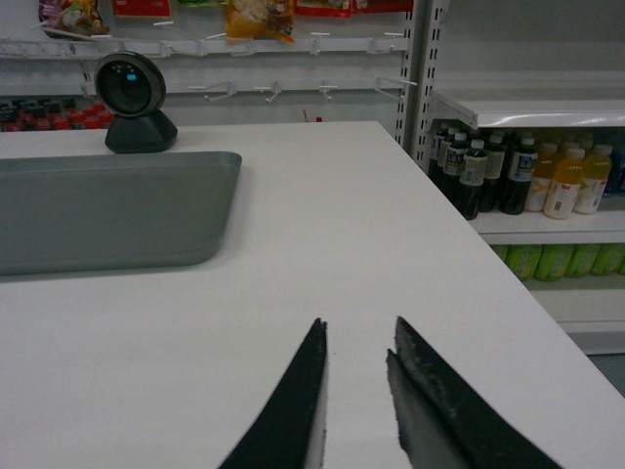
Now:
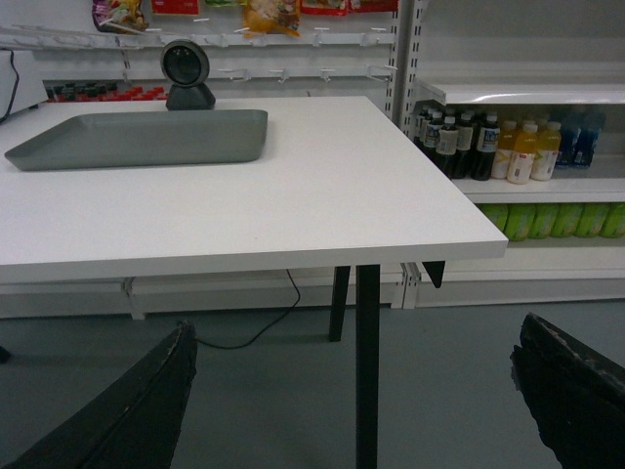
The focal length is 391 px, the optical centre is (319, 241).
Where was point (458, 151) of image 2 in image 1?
[486, 181]
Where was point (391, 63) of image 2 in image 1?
[403, 74]
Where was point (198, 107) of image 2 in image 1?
[147, 147]
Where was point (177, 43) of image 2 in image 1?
[116, 57]
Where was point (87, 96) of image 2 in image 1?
[33, 117]
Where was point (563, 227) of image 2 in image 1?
[606, 264]
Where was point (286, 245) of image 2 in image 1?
out of view
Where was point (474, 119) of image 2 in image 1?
[504, 141]
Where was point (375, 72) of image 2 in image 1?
[385, 85]
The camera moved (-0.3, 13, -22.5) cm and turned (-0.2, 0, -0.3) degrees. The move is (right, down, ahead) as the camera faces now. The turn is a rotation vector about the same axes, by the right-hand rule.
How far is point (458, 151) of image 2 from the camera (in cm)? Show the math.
Match in image 1: (486, 181)
Lens distortion: small
With the camera's turn undone = (486, 181) rotated by (0.2, 0, 0.3) degrees = (486, 180)
Disparity in y = 180 - 151 = 29 px
Pixels from centre = 180 - 241 = -61 px
Depth = (focal length * move down - pixels from centre * move ahead) / disparity = (391 * 13 - (-61) * (-22.5)) / 29 = (5083 - 1372.5) / 29 = 3710.5 / 29 = 127.9 cm
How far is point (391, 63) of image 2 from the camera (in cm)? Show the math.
Match in image 1: (403, 74)
Lens distortion: small
With the camera's turn undone = (403, 74) rotated by (0.2, 0, 0.3) degrees = (404, 73)
Disparity in x = 404 - 391 = 13 px
Pixels from centre = 404 - 319 = 85 px
Depth = (focal length * move right - pixels from centre * move ahead) / disparity = (391 * (-0.3) - 85 * (-22.5)) / 13 = (-117.3 - (-1912.5)) / 13 = 1795.2 / 13 = 138.1 cm
